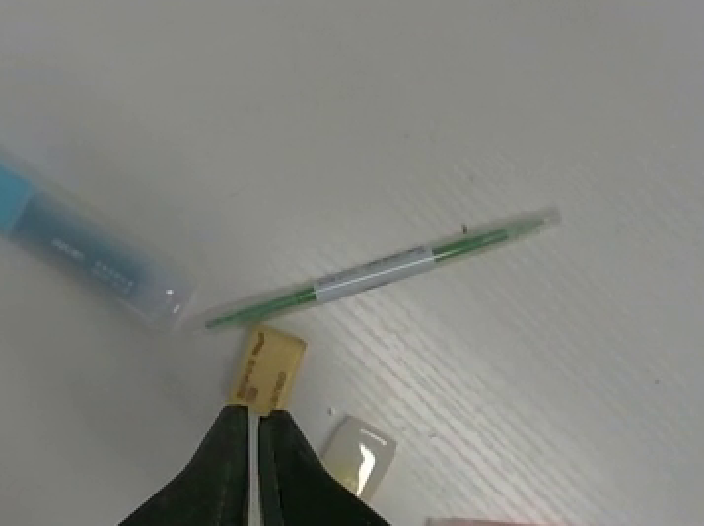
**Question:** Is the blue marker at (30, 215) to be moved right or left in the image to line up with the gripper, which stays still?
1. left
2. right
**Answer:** 2

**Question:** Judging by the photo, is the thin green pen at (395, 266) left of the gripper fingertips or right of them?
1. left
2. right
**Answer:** 2

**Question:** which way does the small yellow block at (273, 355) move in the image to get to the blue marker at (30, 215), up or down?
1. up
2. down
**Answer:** 1

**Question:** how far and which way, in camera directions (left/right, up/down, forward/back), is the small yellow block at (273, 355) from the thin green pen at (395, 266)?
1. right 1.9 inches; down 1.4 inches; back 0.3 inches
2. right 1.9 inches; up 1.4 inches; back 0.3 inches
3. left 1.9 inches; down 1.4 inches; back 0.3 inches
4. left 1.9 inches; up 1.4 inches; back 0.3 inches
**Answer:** 3

